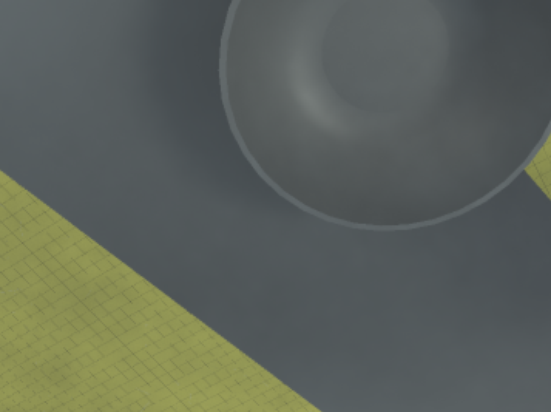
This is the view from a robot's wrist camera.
Going by depth from the camera, is point [459, 315] the nearer one relative to the bowl seen at [397, 56]? Answer in JSON.
Answer:
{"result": false}
Going by depth from the camera, is point [425, 264] the nearer one relative to point [326, 179]? Answer in JSON.
Answer:
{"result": false}
Going by depth from the camera, is point [190, 22] the nearer one relative to point [338, 267]? Answer in JSON.
Answer:
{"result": true}
